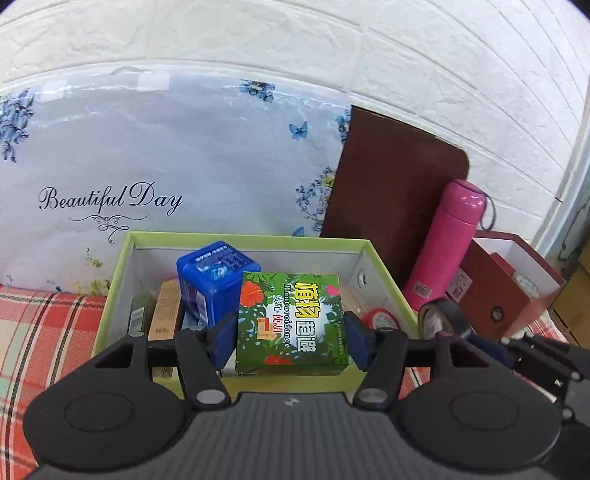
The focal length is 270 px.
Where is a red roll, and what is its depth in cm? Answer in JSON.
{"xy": [379, 319], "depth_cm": 25.1}
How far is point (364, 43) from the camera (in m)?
0.215
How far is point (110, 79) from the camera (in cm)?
16.6
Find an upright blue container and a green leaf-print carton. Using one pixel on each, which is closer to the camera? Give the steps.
Upright blue container: at (214, 281), depth ≈ 20.3 cm
Green leaf-print carton: at (291, 322), depth ≈ 13.5 cm
Depths: 13.5 < 20.3
Answer: green leaf-print carton
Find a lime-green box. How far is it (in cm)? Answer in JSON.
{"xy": [383, 273], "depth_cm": 29.3}
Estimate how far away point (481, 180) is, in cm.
36.5
